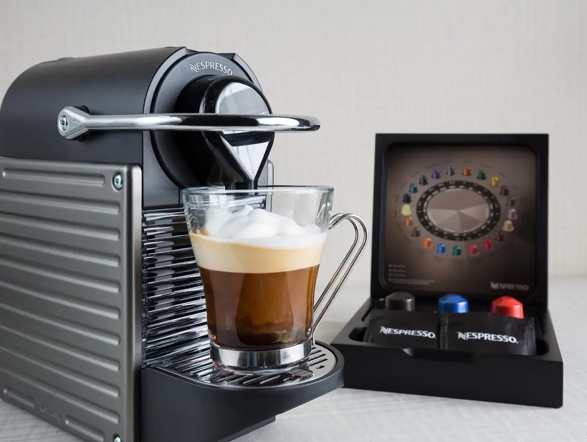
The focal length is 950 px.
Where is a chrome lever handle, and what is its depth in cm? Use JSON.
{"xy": [180, 122], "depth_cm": 53.4}
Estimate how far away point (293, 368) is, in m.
0.560
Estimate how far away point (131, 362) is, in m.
0.566
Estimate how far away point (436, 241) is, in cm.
94.7
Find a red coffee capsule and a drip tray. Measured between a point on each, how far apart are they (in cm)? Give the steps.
Red coffee capsule: at (508, 307), depth ~ 82.0 cm
Drip tray: at (292, 377), depth ~ 55.2 cm
Difference in the image plane ~ 18.7 cm
Depth difference = 82.0 - 55.2 = 26.8 cm
Total distance = sqrt(difference in the image plane**2 + depth difference**2) = sqrt(18.7**2 + 26.8**2) = 32.7 cm
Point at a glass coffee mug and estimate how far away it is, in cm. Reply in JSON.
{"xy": [265, 270], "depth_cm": 53.4}
